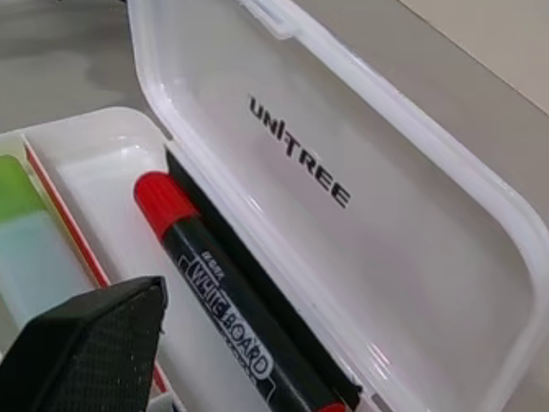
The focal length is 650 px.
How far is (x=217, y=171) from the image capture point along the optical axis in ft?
0.85

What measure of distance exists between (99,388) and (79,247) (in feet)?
0.56

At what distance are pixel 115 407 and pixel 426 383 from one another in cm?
13.2

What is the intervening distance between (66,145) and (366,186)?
154 mm

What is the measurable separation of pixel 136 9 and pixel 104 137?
0.06 metres

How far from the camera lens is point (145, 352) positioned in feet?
0.31

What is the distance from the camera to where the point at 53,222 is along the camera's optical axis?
0.24 metres

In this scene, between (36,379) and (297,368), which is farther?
(297,368)

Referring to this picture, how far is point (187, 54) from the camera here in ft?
0.85

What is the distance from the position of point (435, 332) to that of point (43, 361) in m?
0.14

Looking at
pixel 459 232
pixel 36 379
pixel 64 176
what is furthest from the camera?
pixel 64 176

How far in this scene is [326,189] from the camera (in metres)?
0.21

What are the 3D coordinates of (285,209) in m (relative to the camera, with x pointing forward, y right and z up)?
(0.234, 0.005, -0.001)

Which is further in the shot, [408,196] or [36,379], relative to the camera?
[408,196]

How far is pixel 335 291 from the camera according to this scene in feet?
0.72

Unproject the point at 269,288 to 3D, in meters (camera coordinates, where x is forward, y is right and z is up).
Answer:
(0.218, -0.001, -0.028)

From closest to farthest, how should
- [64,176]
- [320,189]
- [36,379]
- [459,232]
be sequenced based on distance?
[36,379]
[459,232]
[320,189]
[64,176]

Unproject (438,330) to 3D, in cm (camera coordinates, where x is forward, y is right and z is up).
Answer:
(18.3, 4.8, -3.6)

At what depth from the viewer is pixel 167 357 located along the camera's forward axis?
0.725ft

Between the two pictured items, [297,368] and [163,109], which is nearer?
[297,368]

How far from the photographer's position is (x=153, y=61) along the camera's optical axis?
0.916 ft

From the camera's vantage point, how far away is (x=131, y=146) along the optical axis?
0.30 metres

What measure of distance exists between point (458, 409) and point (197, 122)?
153mm
